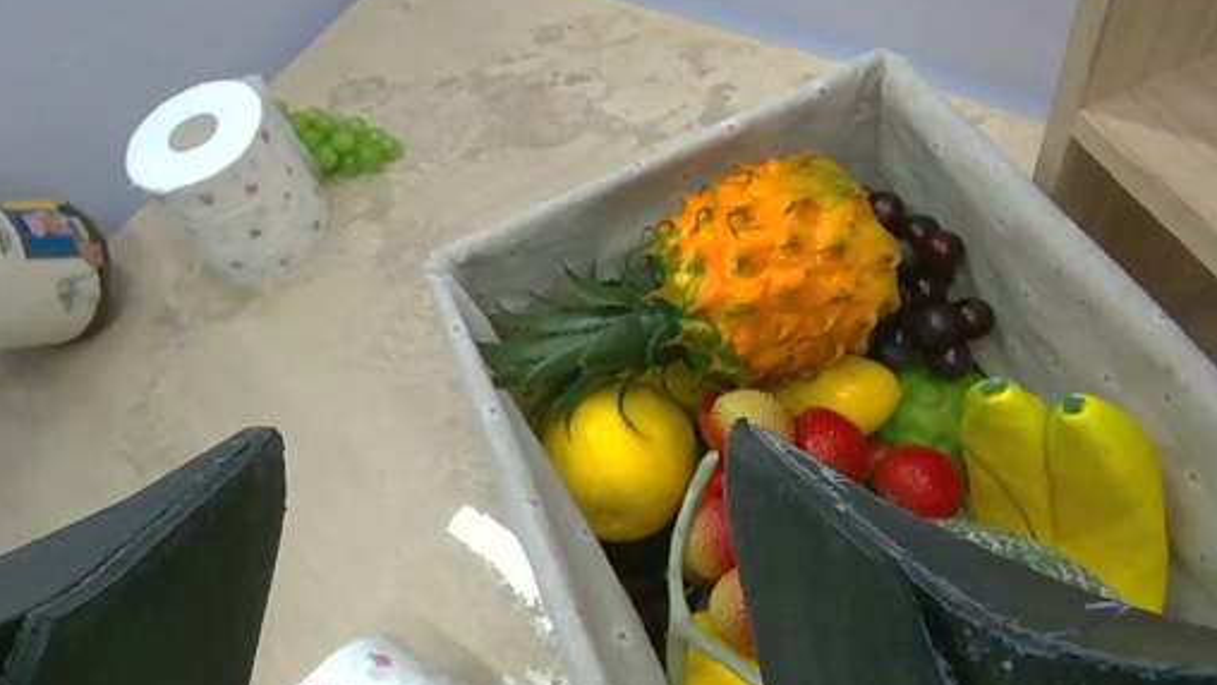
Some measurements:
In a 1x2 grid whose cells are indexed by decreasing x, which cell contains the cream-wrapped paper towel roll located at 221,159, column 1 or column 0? Column 1
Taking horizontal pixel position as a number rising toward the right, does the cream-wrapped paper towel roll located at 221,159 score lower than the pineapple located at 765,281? Yes
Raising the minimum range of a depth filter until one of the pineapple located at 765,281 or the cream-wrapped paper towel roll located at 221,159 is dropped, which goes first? The pineapple
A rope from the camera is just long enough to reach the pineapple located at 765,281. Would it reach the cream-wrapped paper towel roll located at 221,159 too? No
